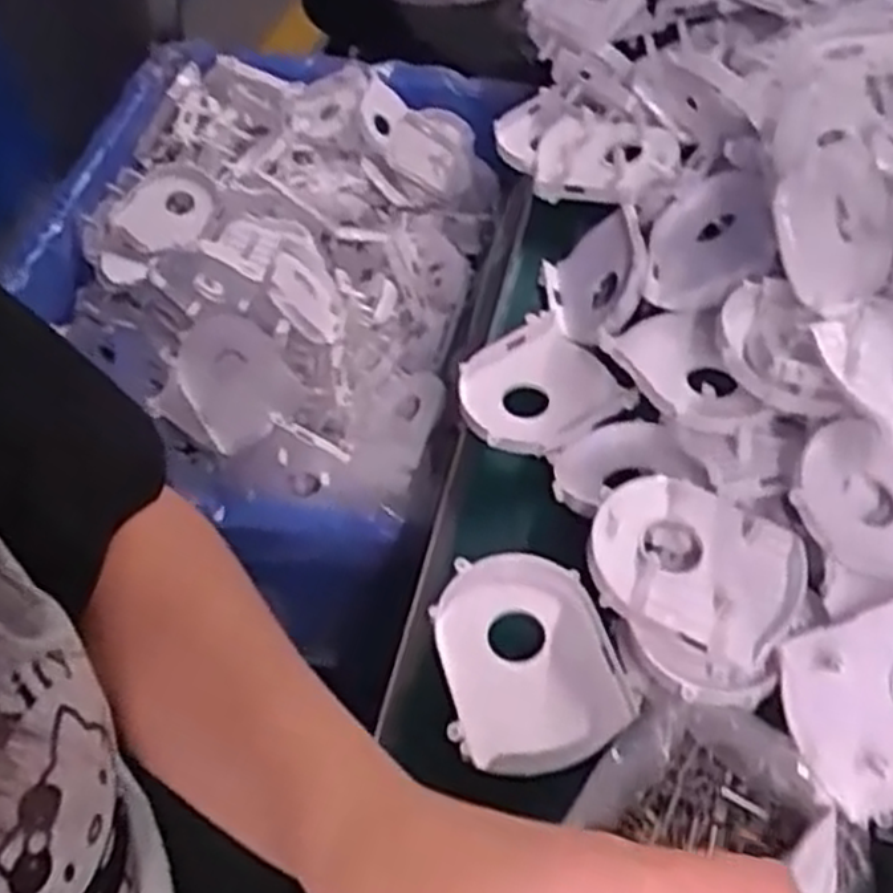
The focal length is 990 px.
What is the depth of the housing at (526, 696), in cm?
39.3
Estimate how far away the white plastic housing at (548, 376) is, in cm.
49.1
